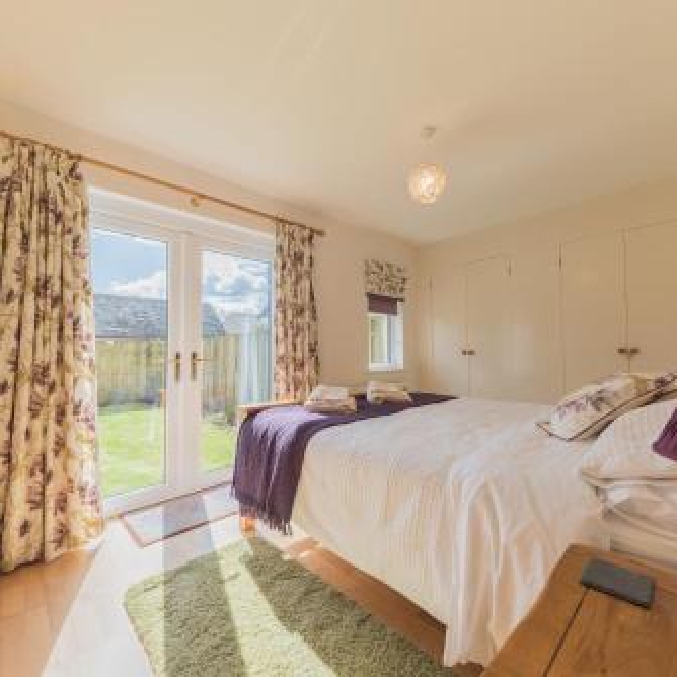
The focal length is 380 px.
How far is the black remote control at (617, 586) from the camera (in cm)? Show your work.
Opposite edges: (582, 569), (655, 595)
Physical size parallel to the image plane ≈ 14.9 cm
Size in the image = √((655 − 582)² + (595 − 569)²) = 77 px
Distance from the camera = focal length × physical size ÷ size in the image = 380 × 14.9 ÷ 77 = 73.5 cm
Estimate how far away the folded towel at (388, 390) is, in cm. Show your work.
Opposite edges: (365, 392), (409, 392)
Physical size parallel to the image plane ≈ 33.0 cm
Size in the image = 409 − 365 = 44 px
Distance from the camera = focal length × physical size ÷ size in the image = 380 × 33.0 ÷ 44 = 285.0 cm
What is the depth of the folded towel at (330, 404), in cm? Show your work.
Opposite edges: (304, 406), (356, 403)
Physical size parallel to the image plane ≈ 32.6 cm
Size in the image = √((356 − 304)² + (406 − 403)²) = 52 px
Distance from the camera = focal length × physical size ÷ size in the image = 380 × 32.6 ÷ 52 = 238.2 cm
